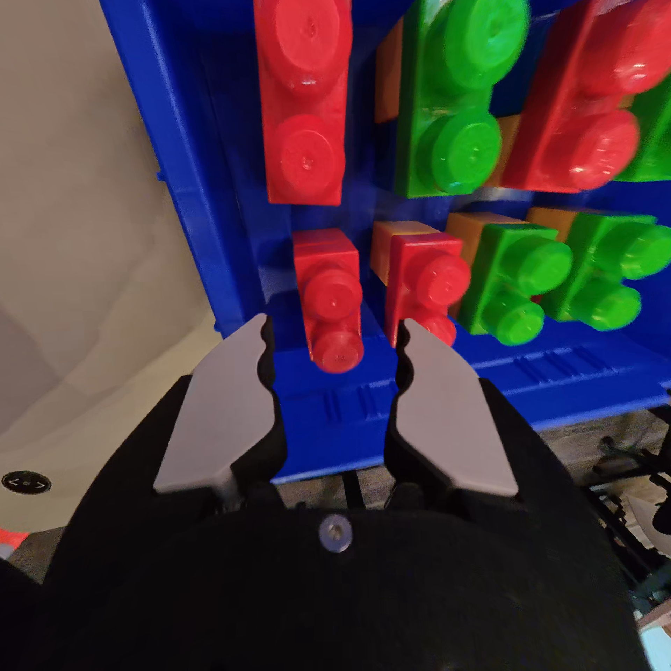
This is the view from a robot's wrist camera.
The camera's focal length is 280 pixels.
Q: Tell me the distance from the viewpoint to the point at (294, 422).
A: Roughly 175mm.
Q: What's the distance to the point at (1, 352) from the camera position?
A: Roughly 192mm.
Q: Along the viewing direction, how far away is the point at (620, 232)?
A: Roughly 147mm.
Q: camera to the point at (581, 418) distance pls
A: Roughly 167mm.
Q: Find which of the point at (560, 104) and the point at (606, 380) lies farther from the camera.
A: The point at (606, 380).
Q: Would you say the point at (640, 220) sits under 80mm away from the camera?
A: No.
Q: how far is the point at (640, 220) from the point at (581, 418) in real life
A: Roughly 113mm.
